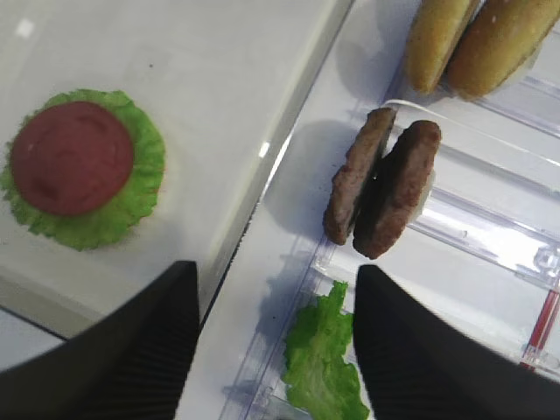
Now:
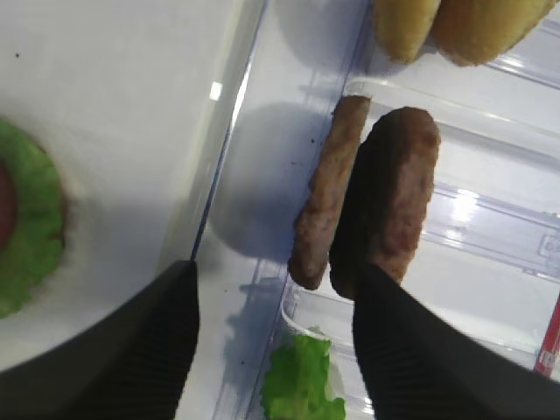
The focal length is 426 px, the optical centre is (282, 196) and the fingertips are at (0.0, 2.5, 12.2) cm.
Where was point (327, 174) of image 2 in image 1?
[359, 147]
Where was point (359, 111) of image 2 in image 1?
[386, 113]
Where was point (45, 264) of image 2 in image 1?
[143, 210]
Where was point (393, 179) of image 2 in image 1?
[404, 159]
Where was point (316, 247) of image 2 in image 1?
[346, 195]
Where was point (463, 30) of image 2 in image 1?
[466, 72]
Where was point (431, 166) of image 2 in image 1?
[433, 153]
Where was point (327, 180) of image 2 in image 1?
[359, 151]
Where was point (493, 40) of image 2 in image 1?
[485, 78]
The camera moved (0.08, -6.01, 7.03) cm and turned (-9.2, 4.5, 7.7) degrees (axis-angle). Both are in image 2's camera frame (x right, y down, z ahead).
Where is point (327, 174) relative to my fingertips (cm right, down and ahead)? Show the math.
Same point in image 1: (359, 147)
Lens distortion: small
Without the rotation = (359, 147) rotated by (9.2, -4.5, -7.7) degrees = (315, 69)
Shift in y = 69 − 174 = -105 px
Pixels from centre = 69 − 196 = -127 px
Depth = (focal length × move down − pixels from centre × move ahead) ÷ shift = (426 × (-6.01) − (-127) × 7.03) ÷ (-105) = (-2560.26 − (-892.81)) ÷ (-105) = -1667.45 ÷ (-105) = 15.9 cm
Right of the camera = (x − centre x) × depth ÷ focal length = (327 − 282) × 15.9 ÷ 426 = 1.7 cm
Down from the camera = (y − centre y) × depth ÷ focal length = (174 − 196) × 15.9 ÷ 426 = -0.8 cm
Offset = (right, down, depth) − fingertips = (1.7, -0.8, 15.9) − (0.0, 2.5, 12.2) = (1.7, -3.3, 3.7) cm
Between the fingers? no
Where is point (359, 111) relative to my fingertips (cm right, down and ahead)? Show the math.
Same point in image 1: (386, 113)
Lens distortion: small
Without the rotation = (386, 113) rotated by (9.2, -4.5, -7.7) degrees = (338, 29)
Shift in y = 29 − 111 = -82 px
Pixels from centre = 29 − 196 = -167 px
Depth = (focal length × move down − pixels from centre × move ahead) ÷ shift = (426 × (-6.01) − (-167) × 7.03) ÷ (-82) = (-2560.26 − (-1174.01)) ÷ (-82) = -1386.25 ÷ (-82) = 16.9 cm
Right of the camera = (x − centre x) × depth ÷ focal length = (359 − 282) × 16.9 ÷ 426 = 3.1 cm
Down from the camera = (y − centre y) × depth ÷ focal length = (111 − 196) × 16.9 ÷ 426 = -3.4 cm
Offset = (right, down, depth) − fingertips = (3.1, -3.4, 16.9) − (0.0, 2.5, 12.2) = (3.1, -5.9, 4.7) cm
Between the fingers? no
